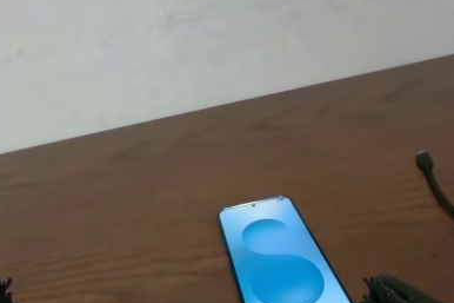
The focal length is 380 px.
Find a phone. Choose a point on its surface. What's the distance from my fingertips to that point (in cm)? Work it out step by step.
Where the fingertips would meet: pixel (177, 297), depth ≈ 9.5 cm
Phone: pixel (294, 297), depth ≈ 27.6 cm
Forward = object depth − fingertip depth = 27.6 − 9.5 = 18.1 cm
Right of the fingertips ≈ 8.3 cm
Down from the fingertips ≈ 6.4 cm
Distance = √(forward² + right² + down²) = √(18.1² + 8.3² + 6.4²) = 20.9 cm
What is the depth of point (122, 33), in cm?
55.2
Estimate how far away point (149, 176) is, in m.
0.471
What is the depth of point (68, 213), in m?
0.430
